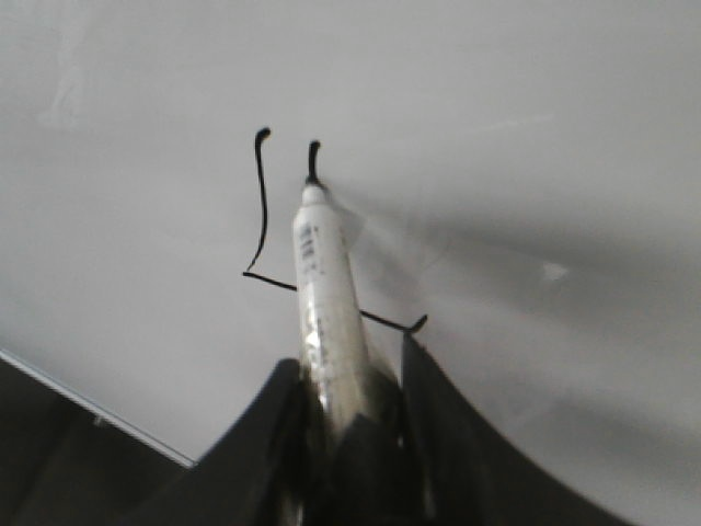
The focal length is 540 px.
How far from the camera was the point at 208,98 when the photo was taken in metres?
0.183

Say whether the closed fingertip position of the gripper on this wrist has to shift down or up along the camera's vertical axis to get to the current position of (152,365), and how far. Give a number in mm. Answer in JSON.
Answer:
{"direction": "down", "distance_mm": 41}

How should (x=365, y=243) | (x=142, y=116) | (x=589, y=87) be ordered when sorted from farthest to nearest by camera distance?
(x=142, y=116) > (x=365, y=243) > (x=589, y=87)

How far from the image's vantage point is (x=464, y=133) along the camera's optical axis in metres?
0.143

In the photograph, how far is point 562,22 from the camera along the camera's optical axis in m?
0.117

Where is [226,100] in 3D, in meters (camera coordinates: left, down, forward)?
(0.040, -0.050, 0.180)

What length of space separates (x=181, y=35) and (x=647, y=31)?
132 mm

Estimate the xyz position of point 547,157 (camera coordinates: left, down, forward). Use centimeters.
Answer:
(-5.0, -2.3, 13.6)

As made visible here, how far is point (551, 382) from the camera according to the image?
0.178m

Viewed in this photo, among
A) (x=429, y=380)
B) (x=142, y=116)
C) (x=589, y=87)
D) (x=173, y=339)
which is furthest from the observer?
(x=173, y=339)

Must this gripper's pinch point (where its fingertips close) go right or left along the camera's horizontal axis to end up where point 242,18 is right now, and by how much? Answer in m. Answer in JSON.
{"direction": "left", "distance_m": 0.033}

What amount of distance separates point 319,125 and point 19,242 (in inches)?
10.32

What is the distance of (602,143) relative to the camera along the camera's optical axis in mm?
127

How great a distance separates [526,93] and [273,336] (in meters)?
0.164

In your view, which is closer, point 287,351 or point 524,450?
point 524,450

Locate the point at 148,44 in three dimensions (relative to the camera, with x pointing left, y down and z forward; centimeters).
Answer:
(6.7, -6.9, 18.3)

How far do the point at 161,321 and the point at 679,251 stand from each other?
0.830ft

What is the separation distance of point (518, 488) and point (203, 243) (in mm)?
191

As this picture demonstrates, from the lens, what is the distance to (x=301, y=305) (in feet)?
0.453

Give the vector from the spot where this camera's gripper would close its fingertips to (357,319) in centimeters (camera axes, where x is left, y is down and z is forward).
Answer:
(0.0, -1.5, 1.4)

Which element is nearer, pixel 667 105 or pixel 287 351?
pixel 667 105

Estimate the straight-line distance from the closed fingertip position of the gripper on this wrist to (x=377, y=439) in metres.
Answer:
0.020

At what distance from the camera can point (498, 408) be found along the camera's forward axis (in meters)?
0.199

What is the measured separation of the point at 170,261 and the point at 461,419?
0.202 metres

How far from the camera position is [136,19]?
7.06 inches

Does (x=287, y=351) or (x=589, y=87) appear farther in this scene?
(x=287, y=351)

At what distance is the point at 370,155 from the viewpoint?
0.163 meters
